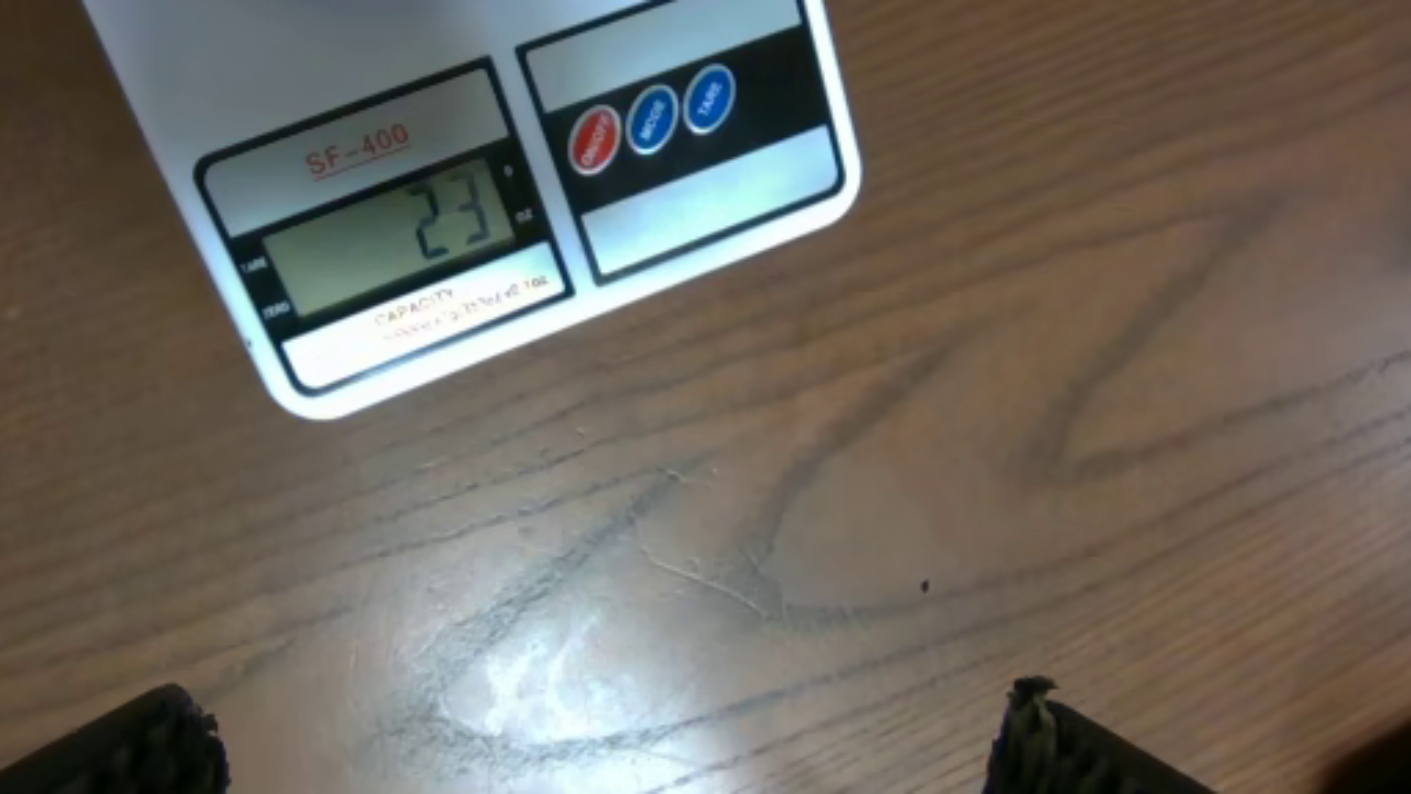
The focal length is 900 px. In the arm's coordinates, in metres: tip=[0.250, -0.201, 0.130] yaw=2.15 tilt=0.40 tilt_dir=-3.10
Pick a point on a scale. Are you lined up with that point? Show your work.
Scale: pixel (673, 130)
Going straight down, the gripper lands at: (495, 507)
Offset right in the image ≈ 0.039 m
Offset up in the image ≈ 0.091 m
Image right, in the arm's axes = (cos(yaw), sin(yaw)) = (cos(2.15), sin(2.15)) = (-0.547, 0.837)
Image up, in the arm's axes = (-sin(yaw), cos(yaw)) = (-0.837, -0.547)
Move = offset right × image right + offset up × image up = 0.039 × (-0.547, 0.837) + 0.091 × (-0.837, -0.547) = (-0.098, -0.017) m
Target = tip + move = (0.250, -0.201) + (-0.098, -0.017) = (0.152, -0.218) m
Length of the move = √((-0.098)² + (-0.017)²) = 0.099 m
Lined up (within 0.02 m)? 0.099 ≥ 0.02, so no
